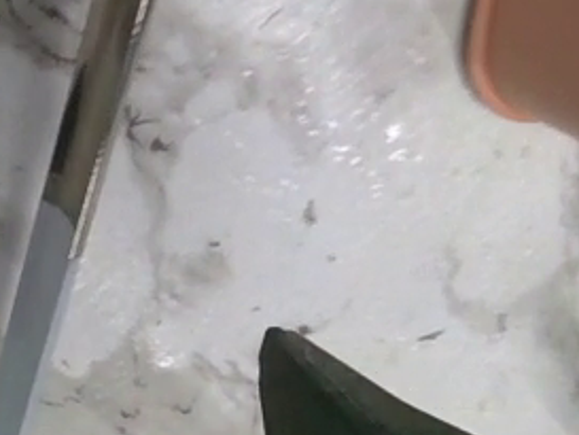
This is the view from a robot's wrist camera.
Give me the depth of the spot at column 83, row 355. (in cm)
20.6 centimetres.
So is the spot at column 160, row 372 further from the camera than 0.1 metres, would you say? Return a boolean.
True
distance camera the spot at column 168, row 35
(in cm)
17.5 centimetres.
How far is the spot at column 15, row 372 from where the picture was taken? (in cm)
19.7 centimetres.
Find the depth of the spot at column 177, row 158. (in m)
0.189 metres.
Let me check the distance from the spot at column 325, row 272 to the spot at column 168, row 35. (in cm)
7.3 centimetres.
